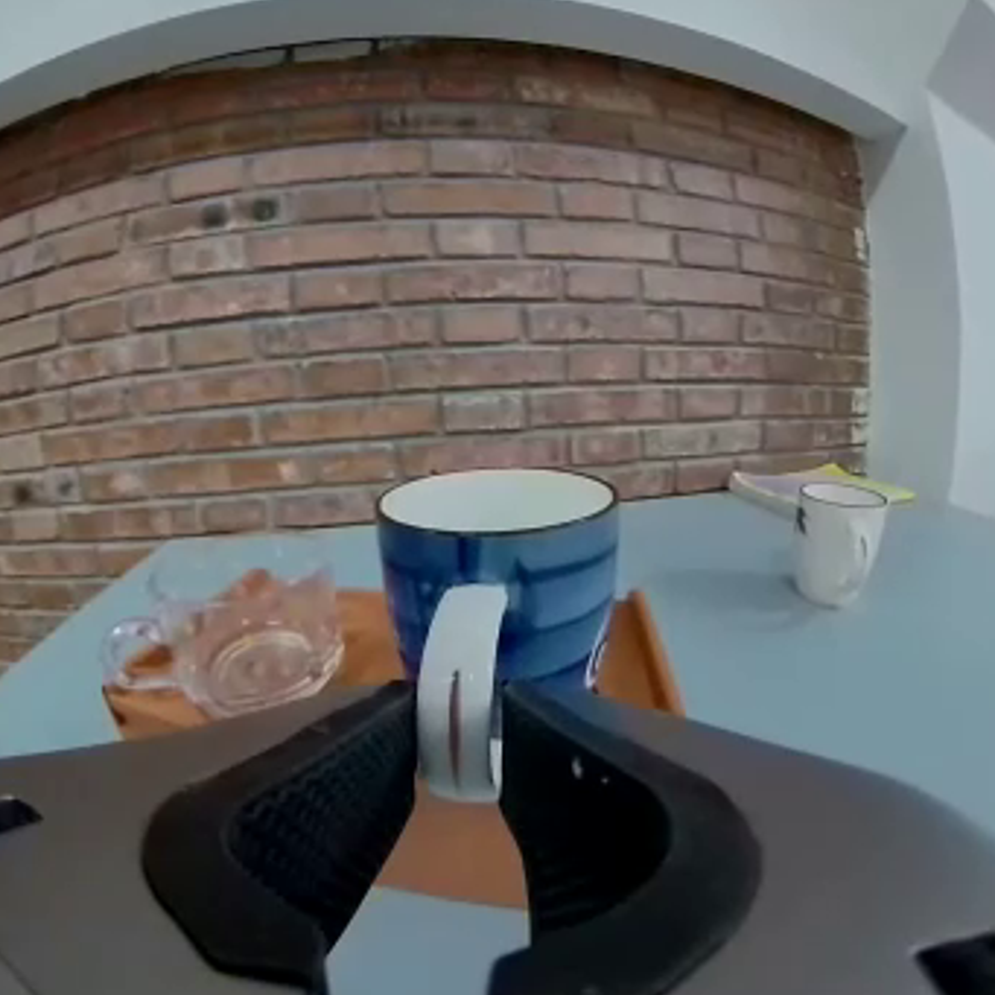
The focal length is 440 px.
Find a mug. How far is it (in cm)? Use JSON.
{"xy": [497, 561], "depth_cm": 10.7}
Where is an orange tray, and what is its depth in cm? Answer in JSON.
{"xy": [459, 850], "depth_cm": 12.9}
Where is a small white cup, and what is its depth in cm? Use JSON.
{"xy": [841, 520], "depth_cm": 27.8}
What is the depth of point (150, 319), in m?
0.51
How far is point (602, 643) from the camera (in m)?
0.13
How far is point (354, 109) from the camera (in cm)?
48.4
